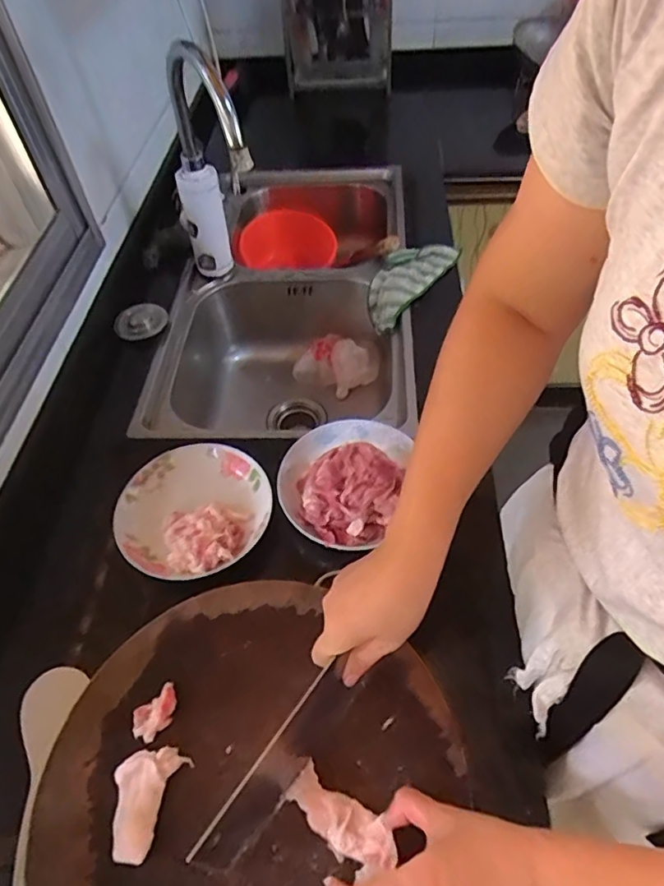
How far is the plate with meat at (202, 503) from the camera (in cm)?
63.1
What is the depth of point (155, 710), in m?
0.476
